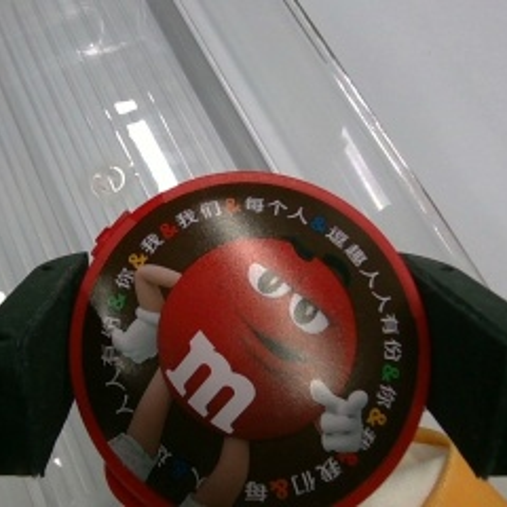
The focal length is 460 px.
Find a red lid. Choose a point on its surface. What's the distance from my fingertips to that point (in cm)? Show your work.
Where the fingertips would meet: pixel (238, 279), depth ≈ 11.2 cm
Red lid: pixel (252, 339), depth ≈ 7.2 cm
Ahead = object depth − fingertip depth = 7.2 − 11.2 = -4.0 cm
Right of the fingertips ≈ -0.1 cm
Down from the fingertips ≈ 0.7 cm
Distance = √(ahead² + right² + down²) = √((-4.0)² + (-0.1)² + 0.7²) = 4.1 cm
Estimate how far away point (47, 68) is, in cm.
22.8
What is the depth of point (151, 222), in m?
0.07
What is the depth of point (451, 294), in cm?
7.3
